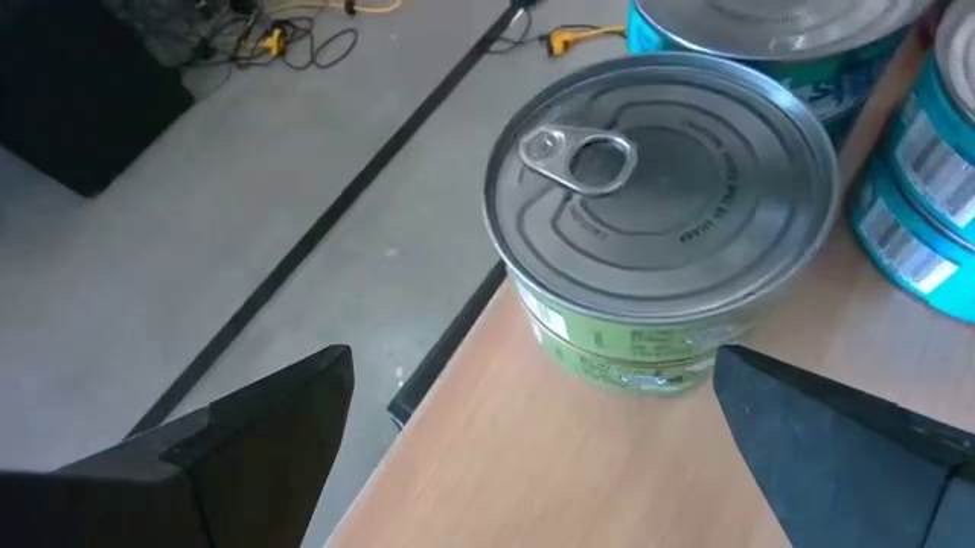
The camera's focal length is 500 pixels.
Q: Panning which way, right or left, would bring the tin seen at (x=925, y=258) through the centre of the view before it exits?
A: Right.
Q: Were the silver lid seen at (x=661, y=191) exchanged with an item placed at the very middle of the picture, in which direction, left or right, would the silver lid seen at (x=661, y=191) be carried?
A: Left.
